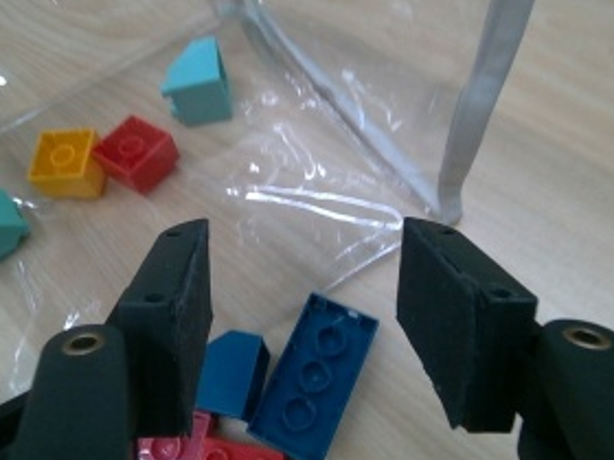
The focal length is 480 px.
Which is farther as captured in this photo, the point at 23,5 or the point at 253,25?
the point at 23,5

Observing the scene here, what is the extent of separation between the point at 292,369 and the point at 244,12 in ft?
0.77

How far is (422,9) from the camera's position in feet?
0.99

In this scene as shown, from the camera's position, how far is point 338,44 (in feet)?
0.96

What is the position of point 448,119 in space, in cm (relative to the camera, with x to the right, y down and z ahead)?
(7.6, -6.0, 26.4)

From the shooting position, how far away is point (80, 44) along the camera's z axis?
0.31 metres

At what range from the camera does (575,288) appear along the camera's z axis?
0.22 m

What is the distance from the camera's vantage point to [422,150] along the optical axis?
256mm

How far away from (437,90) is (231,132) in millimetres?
118

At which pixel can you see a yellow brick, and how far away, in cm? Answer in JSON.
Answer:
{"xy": [66, 163], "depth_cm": 23.7}

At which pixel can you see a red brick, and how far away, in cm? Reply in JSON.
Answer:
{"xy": [134, 152], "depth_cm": 23.6}

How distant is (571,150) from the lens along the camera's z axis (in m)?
0.25

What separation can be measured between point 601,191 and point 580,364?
0.21 m

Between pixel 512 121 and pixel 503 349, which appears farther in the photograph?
pixel 512 121

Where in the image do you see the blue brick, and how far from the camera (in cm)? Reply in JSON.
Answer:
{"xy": [314, 380], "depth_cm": 19.7}

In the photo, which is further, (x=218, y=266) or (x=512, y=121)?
(x=512, y=121)

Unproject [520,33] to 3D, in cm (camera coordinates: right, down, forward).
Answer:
(5.8, -5.4, 13.4)

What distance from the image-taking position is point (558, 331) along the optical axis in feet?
0.23

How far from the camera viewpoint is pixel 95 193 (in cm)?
24.5
